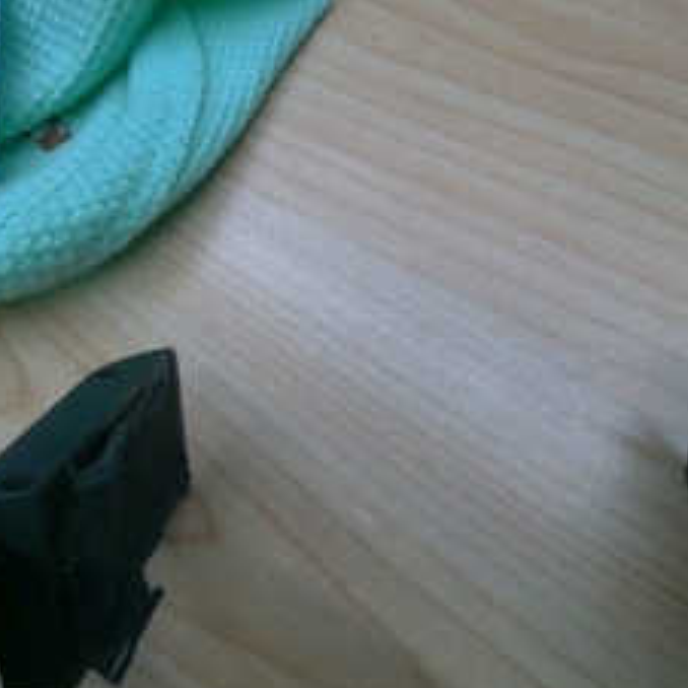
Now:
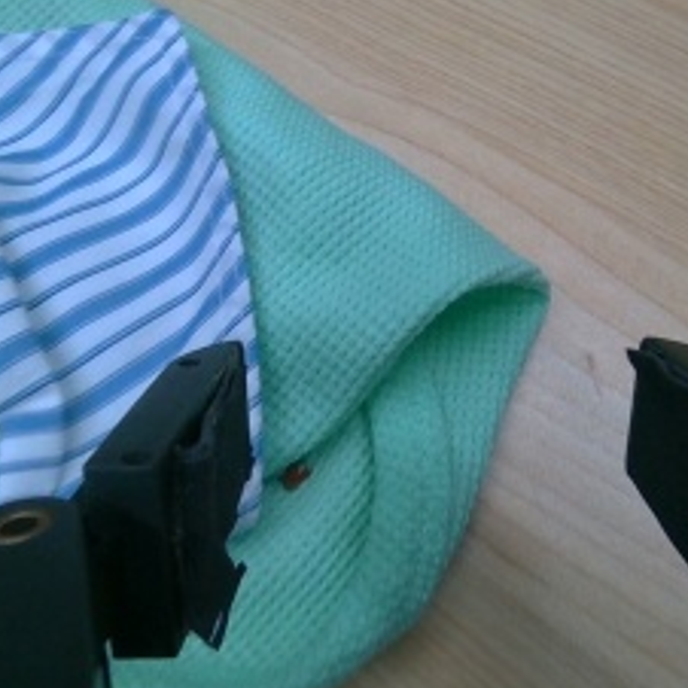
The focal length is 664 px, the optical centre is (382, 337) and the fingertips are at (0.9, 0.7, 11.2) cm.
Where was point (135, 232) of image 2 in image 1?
out of view
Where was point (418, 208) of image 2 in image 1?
out of view
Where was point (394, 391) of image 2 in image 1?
[154, 44]
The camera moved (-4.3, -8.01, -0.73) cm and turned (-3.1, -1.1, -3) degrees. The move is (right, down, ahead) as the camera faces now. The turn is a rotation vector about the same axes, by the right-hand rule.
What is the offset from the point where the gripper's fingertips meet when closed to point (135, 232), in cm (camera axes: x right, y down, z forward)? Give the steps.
Match in image 1: out of view, so can't triangulate
Depth by eye ≈ 14.6 cm
Right of the camera = (x - centre x) × depth / focal length = (135 - 382) × 14.6 / 664 = -5.4 cm
Down from the camera = (y - centre y) × depth / focal length = (232 - 337) × 14.6 / 664 = -2.3 cm
From the fingertips = (right, down, depth) - fingertips = (-5.4, -2.3, 14.6) - (0.9, 0.7, 11.2) = (-6.3, -3.0, 3.4) cm
Would the fingertips close on that exact spot? no
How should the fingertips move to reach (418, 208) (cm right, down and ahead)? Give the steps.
Match in image 1: out of view, so can't triangulate
Depth by eye ≈ 14.5 cm
Right of the camera = (x - centre x) × depth / focal length = (418 - 382) × 14.5 / 664 = 0.8 cm
Down from the camera = (y - centre y) × depth / focal length = (208 - 337) × 14.5 / 664 = -2.8 cm
From the fingertips = (right, down, depth) - fingertips = (0.8, -2.8, 14.5) - (0.9, 0.7, 11.2) = (-0.1, -3.5, 3.3) cm
Would the fingertips close on that exact spot? no
